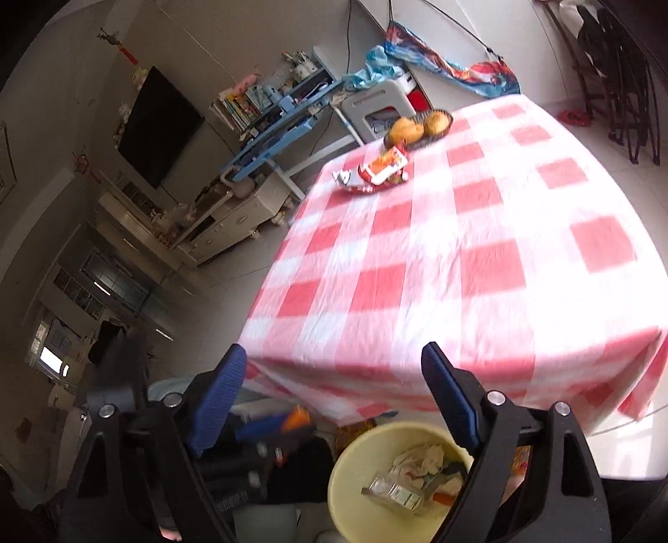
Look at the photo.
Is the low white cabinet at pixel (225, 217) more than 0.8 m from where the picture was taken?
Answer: Yes.
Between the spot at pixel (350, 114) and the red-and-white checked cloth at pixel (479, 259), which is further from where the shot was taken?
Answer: Probably the spot at pixel (350, 114).
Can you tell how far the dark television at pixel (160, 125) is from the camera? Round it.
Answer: I'd estimate 1.5 m.
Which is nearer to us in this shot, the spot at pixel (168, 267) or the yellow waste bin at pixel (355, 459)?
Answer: I'd say the yellow waste bin at pixel (355, 459).
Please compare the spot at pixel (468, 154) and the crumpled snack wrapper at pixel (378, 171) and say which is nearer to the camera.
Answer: Should be the spot at pixel (468, 154).
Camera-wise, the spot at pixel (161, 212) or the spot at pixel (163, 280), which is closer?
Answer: It's the spot at pixel (161, 212).
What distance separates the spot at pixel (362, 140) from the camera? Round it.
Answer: Somewhere near 1.3 m.
